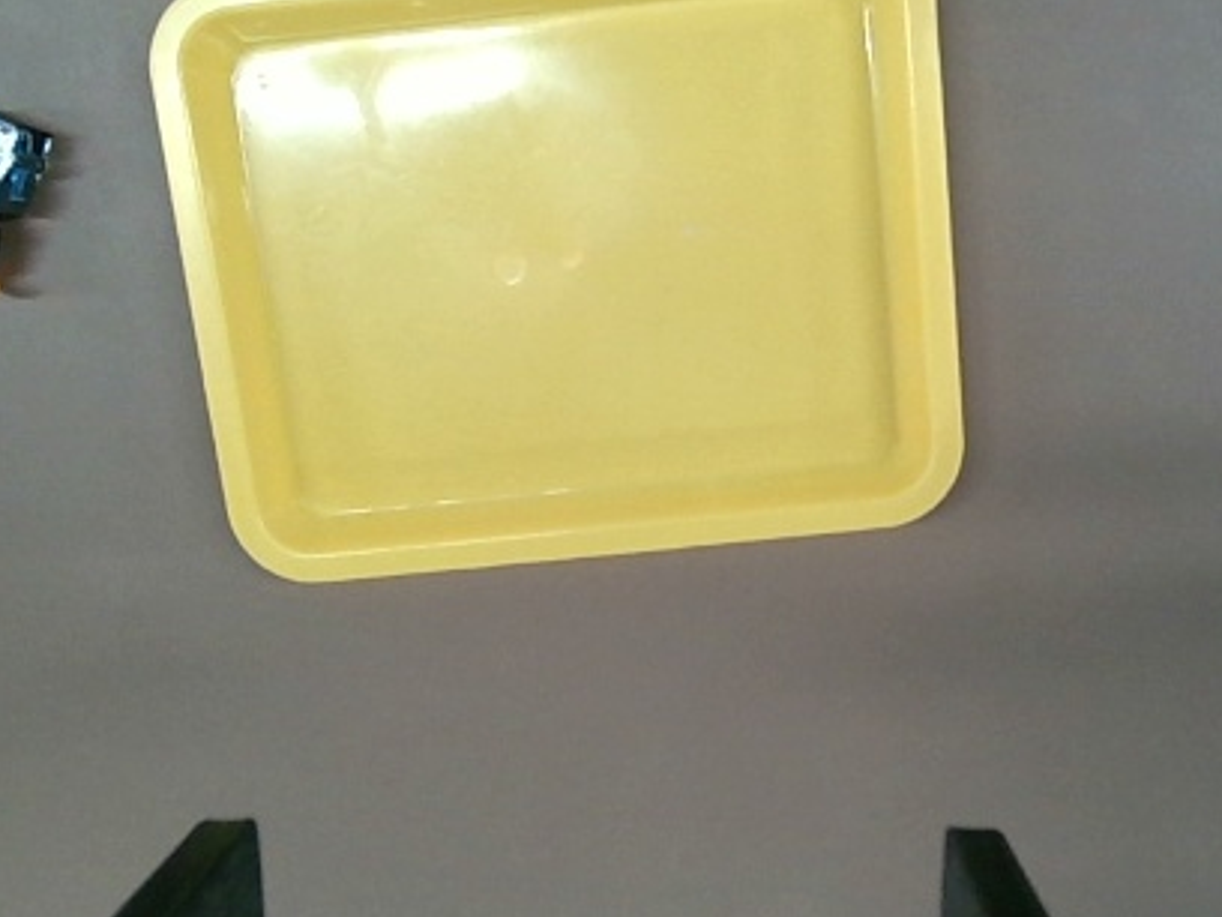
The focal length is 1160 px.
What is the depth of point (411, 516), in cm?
55.5
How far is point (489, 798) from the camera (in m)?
0.583
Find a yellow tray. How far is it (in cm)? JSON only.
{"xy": [567, 229], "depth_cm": 53.2}
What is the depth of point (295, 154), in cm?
52.7
